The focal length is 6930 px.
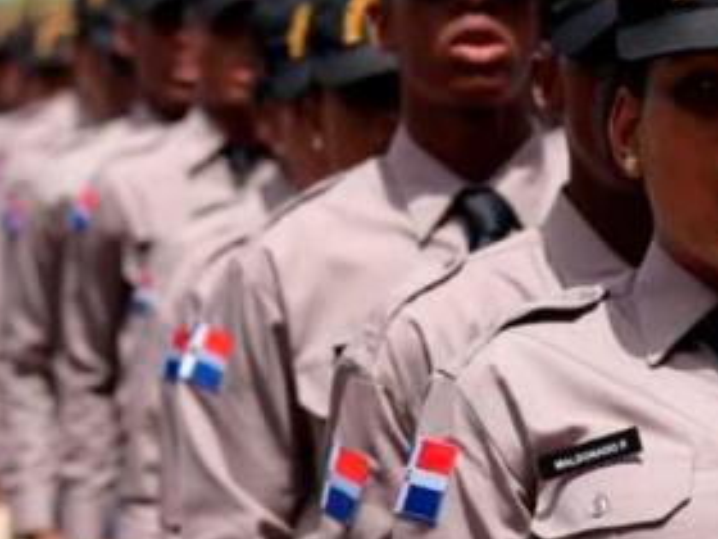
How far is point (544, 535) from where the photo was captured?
24.3ft

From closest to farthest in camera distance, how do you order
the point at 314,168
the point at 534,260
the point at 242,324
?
the point at 534,260 → the point at 242,324 → the point at 314,168

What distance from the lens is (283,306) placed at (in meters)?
11.7

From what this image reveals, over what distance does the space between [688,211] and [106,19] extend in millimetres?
16714

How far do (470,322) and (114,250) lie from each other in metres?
8.22

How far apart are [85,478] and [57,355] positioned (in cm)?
142

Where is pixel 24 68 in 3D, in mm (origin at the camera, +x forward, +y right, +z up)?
(36630, -1770, 1065)

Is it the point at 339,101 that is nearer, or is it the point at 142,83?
the point at 339,101

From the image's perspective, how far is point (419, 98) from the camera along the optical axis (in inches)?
462

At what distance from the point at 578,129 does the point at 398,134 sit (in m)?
2.04

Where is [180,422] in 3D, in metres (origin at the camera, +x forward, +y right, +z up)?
(11.92, -0.31, -0.26)

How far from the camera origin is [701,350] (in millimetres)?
7569

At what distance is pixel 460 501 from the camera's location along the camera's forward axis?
24.8ft

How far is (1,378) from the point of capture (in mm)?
19365

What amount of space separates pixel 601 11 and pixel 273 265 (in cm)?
238

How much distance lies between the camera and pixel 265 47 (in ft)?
53.3

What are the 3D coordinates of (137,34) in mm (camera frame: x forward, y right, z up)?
(21333, -683, 723)

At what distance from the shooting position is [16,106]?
38317mm

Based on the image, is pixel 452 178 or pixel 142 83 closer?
pixel 452 178

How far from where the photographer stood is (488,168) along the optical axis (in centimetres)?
1179

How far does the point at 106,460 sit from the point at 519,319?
9.79 m

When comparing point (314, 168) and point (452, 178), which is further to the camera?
point (314, 168)

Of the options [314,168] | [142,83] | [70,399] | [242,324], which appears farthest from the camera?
[142,83]
